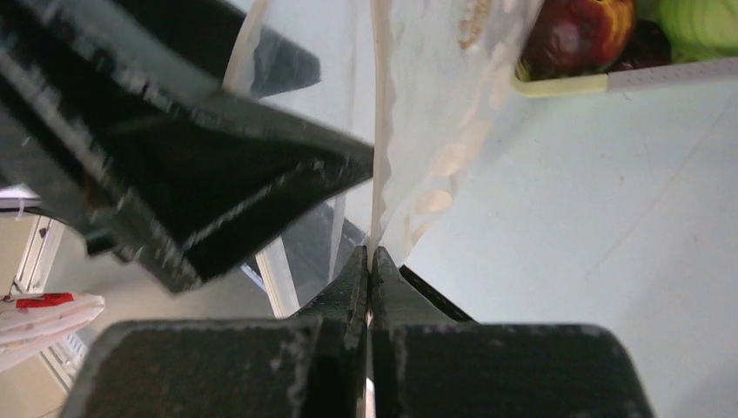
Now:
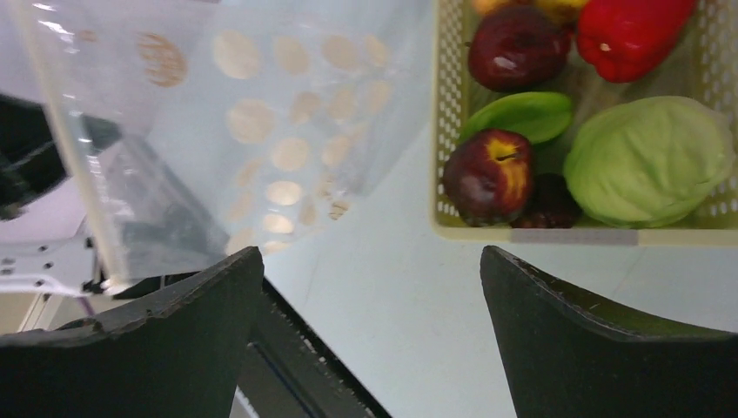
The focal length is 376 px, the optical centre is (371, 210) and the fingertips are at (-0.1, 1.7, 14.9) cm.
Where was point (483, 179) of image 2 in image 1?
[582, 26]
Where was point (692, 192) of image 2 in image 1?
out of view
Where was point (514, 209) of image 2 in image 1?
[610, 59]
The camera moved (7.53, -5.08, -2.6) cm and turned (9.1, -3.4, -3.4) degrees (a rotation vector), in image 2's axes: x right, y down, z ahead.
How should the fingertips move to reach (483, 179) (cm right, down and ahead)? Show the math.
Same point in image 1: (582, 26)
Lens distortion: small
Without the rotation = (582, 26) rotated by (-9.1, 3.4, 3.4) degrees = (607, 103)
Shift in x = 607 - 483 = 124 px
Pixels from centre = 607 - 371 = 236 px
Depth = (focal length × move right - pixels from centre × move ahead) / shift = (376 × 7.53 - 236 × (-2.6)) / 124 = (2831.28 - (-613.6)) / 124 = 3444.88 / 124 = 27.8 cm
Right of the camera = (x - centre x) × depth / focal length = (483 - 371) × 27.8 / 376 = 8.3 cm
Down from the camera = (y - centre y) × depth / focal length = (179 - 210) × 27.8 / 376 = -2.3 cm
From the fingertips = (right, down, depth) - fingertips = (8.3, -2.3, 27.8) - (-0.1, 1.7, 14.9) = (8.4, -4.0, 12.9) cm
Between the fingers? no
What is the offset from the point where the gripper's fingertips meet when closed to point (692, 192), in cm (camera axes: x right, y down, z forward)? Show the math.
Same point in image 1: out of view, so can't triangulate
Depth by eye ≈ 22.9 cm
Right of the camera ≈ 19.8 cm
Down from the camera ≈ -1.1 cm
From the fingertips = (right, down, depth) - fingertips = (19.8, -1.1, 22.9) - (-0.1, 1.7, 14.9) = (19.9, -2.8, 8.0) cm
Between the fingers? no
